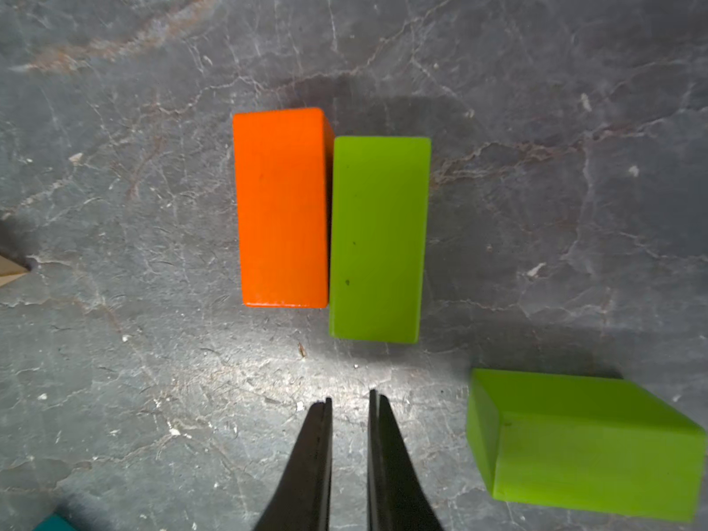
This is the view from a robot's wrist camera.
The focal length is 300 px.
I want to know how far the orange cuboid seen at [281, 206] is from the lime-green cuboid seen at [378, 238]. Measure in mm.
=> 33
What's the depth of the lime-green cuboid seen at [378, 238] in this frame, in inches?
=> 3.7
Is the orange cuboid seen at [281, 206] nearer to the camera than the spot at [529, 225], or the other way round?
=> orange cuboid seen at [281, 206]
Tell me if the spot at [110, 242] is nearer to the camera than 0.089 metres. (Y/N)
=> N.
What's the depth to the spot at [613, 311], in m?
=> 0.125
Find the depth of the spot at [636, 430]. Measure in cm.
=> 9.7
